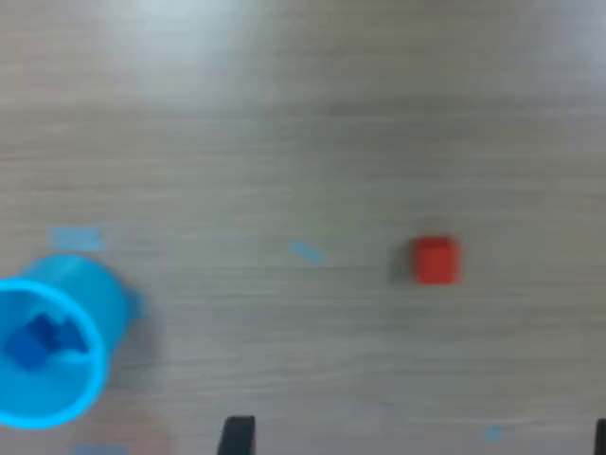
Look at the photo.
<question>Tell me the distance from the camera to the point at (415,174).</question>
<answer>about 39.0cm</answer>
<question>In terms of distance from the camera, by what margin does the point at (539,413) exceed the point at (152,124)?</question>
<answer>about 6.3cm</answer>
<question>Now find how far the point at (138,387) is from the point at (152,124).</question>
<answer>about 20.0cm</answer>
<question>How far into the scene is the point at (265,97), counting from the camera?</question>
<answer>about 37.5cm</answer>
